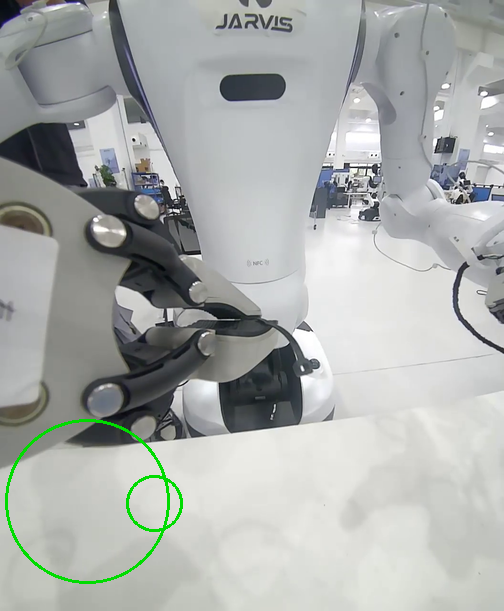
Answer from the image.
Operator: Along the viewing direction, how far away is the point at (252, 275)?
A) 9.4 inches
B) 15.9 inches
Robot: B
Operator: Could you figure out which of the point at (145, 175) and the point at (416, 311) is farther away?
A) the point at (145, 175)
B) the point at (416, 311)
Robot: A
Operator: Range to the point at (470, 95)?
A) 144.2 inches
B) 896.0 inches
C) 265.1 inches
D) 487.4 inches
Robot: A
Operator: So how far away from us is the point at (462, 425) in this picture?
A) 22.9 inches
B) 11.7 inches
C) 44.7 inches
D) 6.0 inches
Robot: B
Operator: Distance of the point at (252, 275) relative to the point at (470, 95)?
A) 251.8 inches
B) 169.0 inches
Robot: A
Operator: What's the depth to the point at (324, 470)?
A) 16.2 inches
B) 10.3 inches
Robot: B
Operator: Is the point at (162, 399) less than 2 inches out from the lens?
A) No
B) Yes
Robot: A
